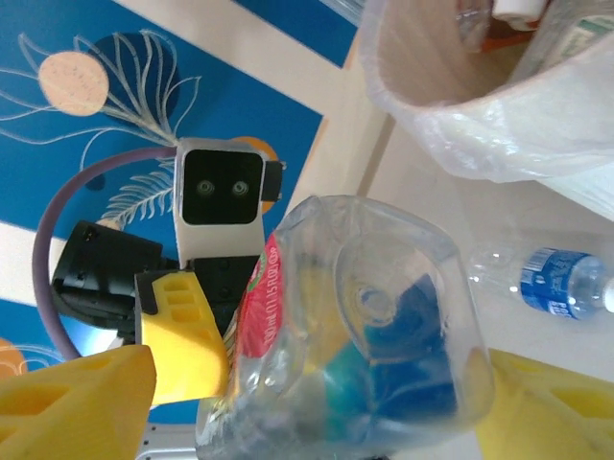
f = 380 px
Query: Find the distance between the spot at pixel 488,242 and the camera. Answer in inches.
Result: 19.4 in
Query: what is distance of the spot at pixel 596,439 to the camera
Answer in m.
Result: 0.056 m
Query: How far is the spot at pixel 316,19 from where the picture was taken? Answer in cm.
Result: 76.5 cm
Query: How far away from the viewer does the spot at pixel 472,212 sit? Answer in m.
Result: 0.534 m
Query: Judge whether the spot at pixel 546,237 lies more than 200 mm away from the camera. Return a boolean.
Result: true
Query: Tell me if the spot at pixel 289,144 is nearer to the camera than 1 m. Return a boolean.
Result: true
